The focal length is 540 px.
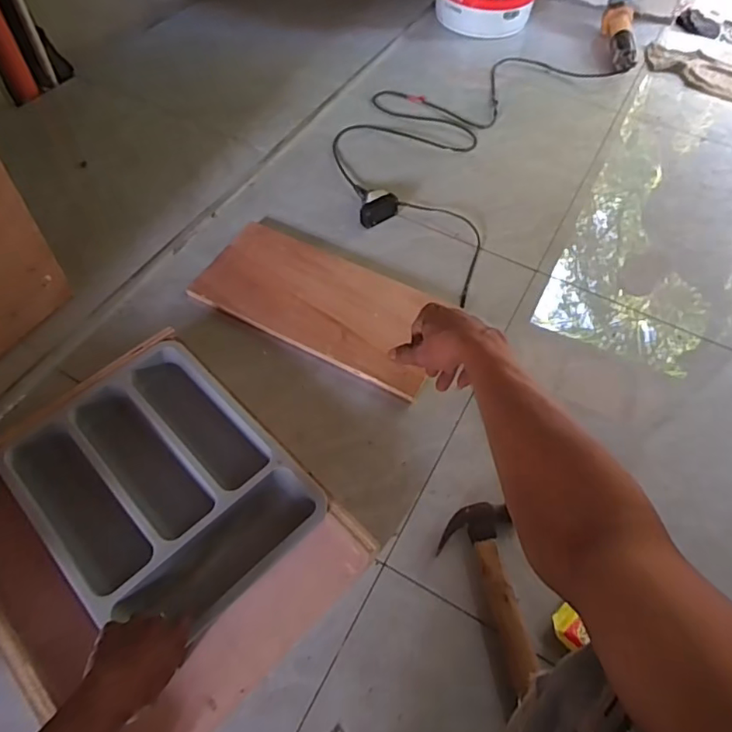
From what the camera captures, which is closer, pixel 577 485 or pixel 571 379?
pixel 577 485

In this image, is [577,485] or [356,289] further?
[356,289]

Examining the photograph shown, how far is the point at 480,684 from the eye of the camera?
0.647m

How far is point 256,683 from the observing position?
632 mm

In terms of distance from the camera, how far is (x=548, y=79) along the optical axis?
1.372 m

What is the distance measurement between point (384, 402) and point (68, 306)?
0.526 meters

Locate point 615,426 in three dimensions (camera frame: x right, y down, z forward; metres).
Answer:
(0.388, 0.094, 0.855)

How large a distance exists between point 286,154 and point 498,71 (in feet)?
2.159

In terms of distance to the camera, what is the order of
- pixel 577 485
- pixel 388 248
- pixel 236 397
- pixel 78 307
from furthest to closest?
pixel 388 248 > pixel 78 307 > pixel 236 397 > pixel 577 485

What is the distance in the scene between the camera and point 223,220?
1025 mm

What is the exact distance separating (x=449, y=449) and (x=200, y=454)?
355mm

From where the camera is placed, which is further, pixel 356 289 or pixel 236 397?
pixel 356 289

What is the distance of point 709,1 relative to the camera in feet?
5.495

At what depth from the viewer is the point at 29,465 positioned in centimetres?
68.9

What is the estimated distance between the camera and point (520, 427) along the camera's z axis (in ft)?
1.338

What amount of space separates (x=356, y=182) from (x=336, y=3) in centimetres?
93.5

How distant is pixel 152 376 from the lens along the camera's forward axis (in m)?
0.780

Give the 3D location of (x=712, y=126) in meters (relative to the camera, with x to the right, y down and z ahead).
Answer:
(0.802, -0.554, 1.258)

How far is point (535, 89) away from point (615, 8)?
34.9 centimetres

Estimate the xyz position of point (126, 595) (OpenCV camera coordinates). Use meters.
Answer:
(-0.278, 0.265, 0.631)

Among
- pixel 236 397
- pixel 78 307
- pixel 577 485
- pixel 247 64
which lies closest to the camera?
pixel 577 485

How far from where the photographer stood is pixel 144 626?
559 millimetres

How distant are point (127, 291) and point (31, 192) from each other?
17.07 inches
